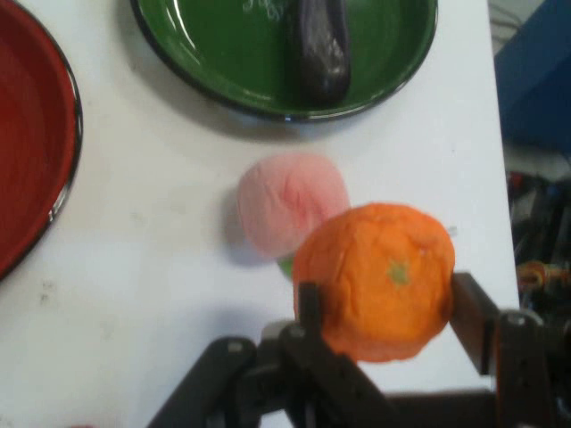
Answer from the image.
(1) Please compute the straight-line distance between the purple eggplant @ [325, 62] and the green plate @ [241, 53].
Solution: around 68 mm
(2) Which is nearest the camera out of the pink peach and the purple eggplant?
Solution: the pink peach
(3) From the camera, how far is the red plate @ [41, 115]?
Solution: around 346 mm
